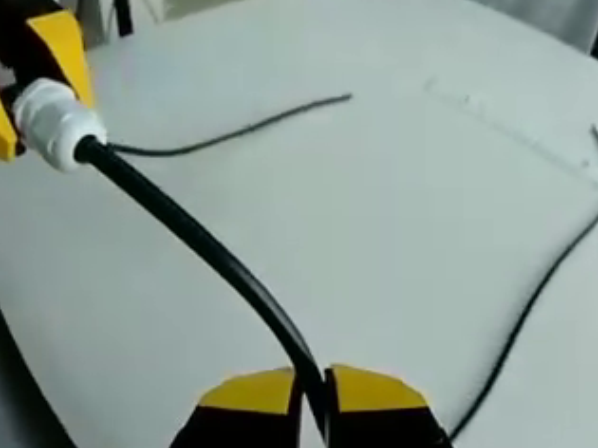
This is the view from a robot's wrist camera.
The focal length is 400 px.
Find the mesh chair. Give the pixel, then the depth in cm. Not in frame.
